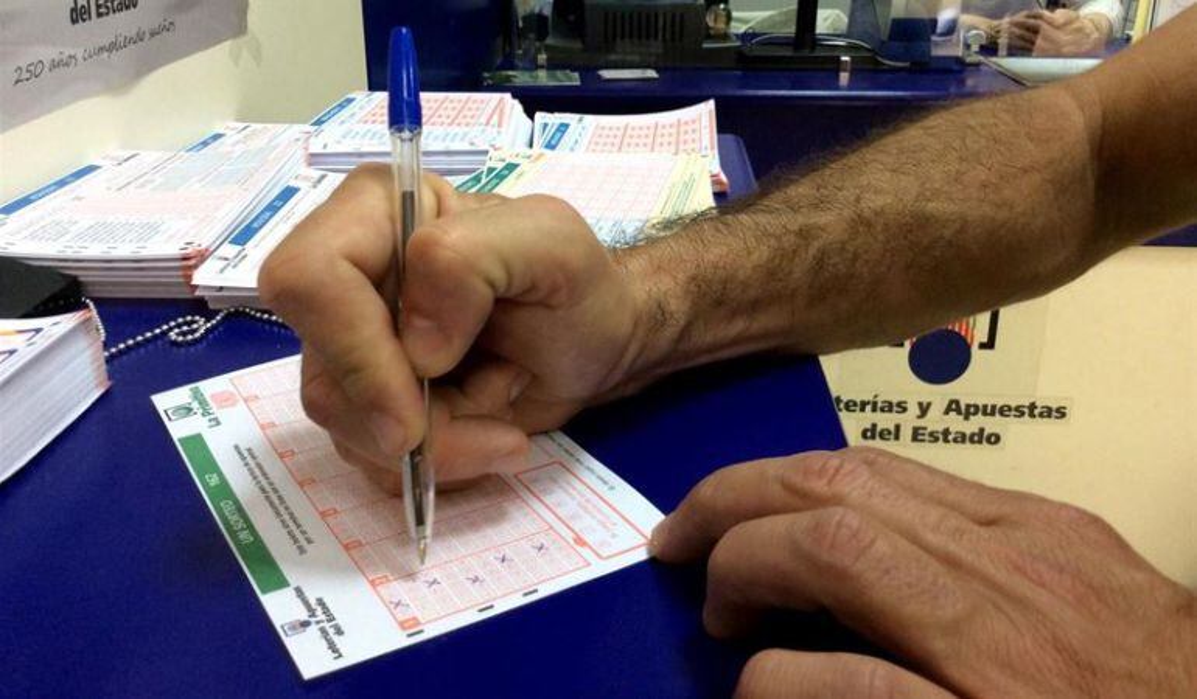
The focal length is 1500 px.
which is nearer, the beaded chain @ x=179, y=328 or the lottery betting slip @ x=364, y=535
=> lottery betting slip
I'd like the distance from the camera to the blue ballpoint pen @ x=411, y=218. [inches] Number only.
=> 16.0
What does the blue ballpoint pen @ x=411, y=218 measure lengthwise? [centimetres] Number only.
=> 14.3
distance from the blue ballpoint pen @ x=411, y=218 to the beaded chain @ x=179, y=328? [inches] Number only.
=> 6.0
